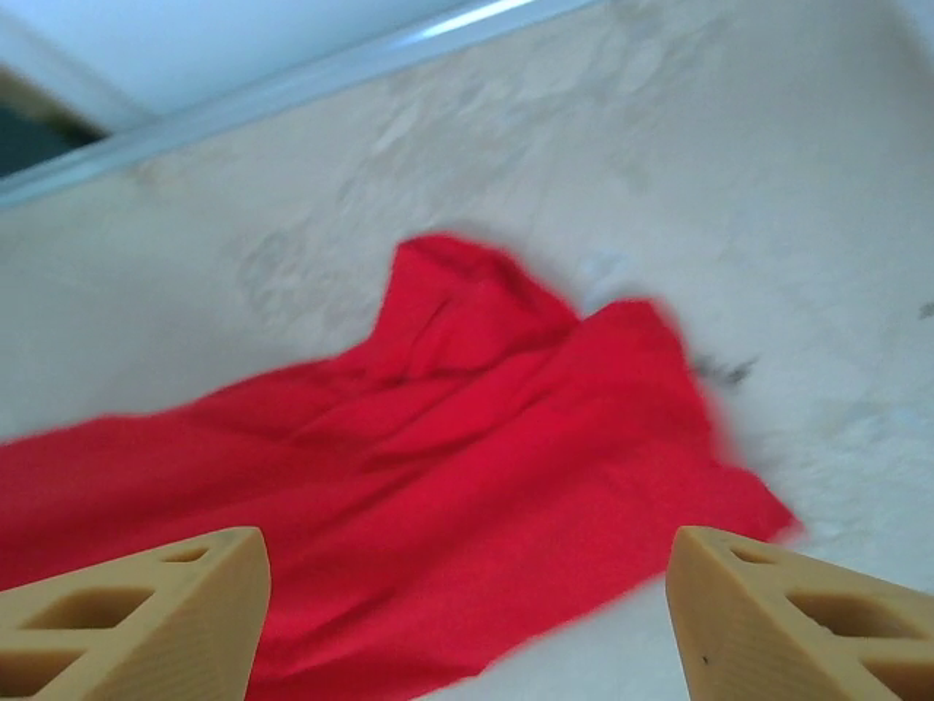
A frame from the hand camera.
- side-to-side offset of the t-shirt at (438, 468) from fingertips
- left 0.017 m
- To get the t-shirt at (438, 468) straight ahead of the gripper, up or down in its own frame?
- down
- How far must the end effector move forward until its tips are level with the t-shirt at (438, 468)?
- 0.193 m
